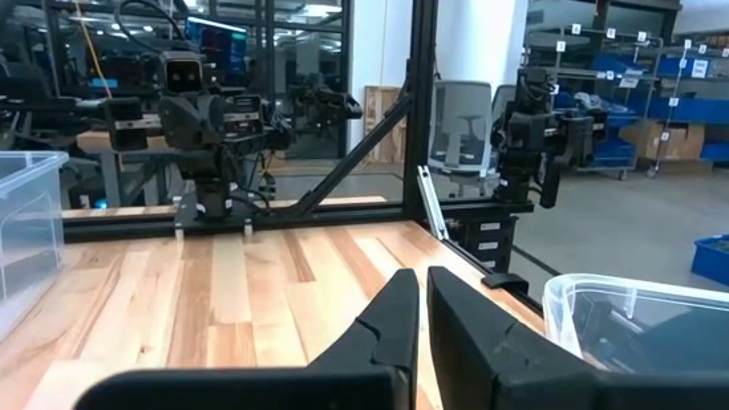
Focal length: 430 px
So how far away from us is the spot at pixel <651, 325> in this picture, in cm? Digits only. 23.8
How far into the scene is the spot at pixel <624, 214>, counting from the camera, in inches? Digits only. 161.3
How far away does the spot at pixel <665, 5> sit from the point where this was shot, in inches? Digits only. 197.7
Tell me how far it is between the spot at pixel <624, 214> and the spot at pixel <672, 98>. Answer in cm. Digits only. 215.6
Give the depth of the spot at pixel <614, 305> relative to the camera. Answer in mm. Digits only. 242
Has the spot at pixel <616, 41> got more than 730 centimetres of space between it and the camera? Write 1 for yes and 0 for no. 0
